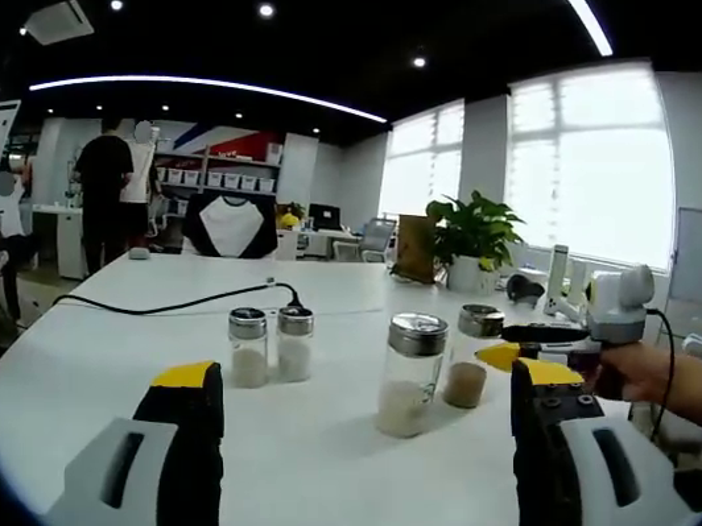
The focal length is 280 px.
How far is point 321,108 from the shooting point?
4.36 metres

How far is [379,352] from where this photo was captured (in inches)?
16.79

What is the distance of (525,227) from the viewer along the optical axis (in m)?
2.16

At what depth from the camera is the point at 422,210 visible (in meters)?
3.47

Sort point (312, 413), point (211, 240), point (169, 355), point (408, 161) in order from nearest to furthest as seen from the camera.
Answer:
point (312, 413)
point (169, 355)
point (211, 240)
point (408, 161)

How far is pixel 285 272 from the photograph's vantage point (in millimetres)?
943

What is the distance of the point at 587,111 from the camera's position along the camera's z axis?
145.3 centimetres

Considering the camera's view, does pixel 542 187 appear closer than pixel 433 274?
No

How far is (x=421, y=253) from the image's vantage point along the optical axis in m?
1.01

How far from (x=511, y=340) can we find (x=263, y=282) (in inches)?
25.89

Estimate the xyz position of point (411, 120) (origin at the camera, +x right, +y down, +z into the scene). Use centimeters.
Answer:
(88.2, -213.2, 370.1)

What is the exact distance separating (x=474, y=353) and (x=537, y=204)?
7.946 ft

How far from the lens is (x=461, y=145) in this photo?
284.0 centimetres

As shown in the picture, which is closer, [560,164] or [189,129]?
[560,164]

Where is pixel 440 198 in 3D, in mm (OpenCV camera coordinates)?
(1086, -785, 3203)

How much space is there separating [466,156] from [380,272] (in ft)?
7.55

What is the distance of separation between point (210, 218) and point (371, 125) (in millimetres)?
4194

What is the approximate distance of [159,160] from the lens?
3.83 meters

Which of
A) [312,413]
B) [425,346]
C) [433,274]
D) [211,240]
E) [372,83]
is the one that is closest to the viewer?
[425,346]

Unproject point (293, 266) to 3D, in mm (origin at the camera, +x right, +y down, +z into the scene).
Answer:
(-222, 17, 1059)

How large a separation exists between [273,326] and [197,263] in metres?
0.58

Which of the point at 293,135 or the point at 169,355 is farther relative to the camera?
the point at 293,135

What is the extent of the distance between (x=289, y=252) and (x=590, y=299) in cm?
279.0
